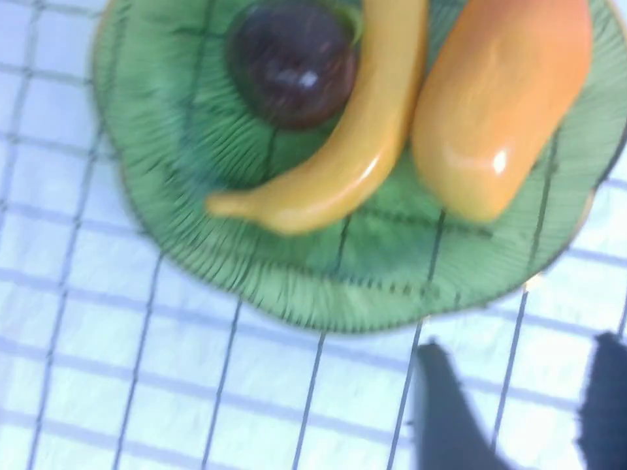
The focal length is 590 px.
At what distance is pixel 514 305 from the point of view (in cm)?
31.9

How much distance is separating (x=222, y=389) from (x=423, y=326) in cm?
11.8

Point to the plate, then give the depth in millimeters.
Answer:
[170,130], 336 millimeters

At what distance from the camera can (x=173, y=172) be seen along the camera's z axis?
330 mm

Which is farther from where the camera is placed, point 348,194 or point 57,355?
point 57,355

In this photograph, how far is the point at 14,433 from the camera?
34.9cm

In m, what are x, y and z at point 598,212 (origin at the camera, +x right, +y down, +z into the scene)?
(0.148, -0.012, 0.317)

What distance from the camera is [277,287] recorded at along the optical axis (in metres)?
0.308

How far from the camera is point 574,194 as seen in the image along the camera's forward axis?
0.289 metres

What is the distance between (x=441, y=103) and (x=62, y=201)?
227 mm

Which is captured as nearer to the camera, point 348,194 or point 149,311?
point 348,194

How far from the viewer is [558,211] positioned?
29.3 centimetres

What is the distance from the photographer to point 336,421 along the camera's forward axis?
1.068ft

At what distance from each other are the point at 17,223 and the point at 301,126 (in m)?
0.187

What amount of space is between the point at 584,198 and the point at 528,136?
0.152ft

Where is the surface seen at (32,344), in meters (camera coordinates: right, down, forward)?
(-0.169, 0.066, 0.350)

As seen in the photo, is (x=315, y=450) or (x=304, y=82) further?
(x=315, y=450)

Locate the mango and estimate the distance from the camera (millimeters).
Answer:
[498, 111], 259 millimeters

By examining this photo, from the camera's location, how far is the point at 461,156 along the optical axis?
0.265m
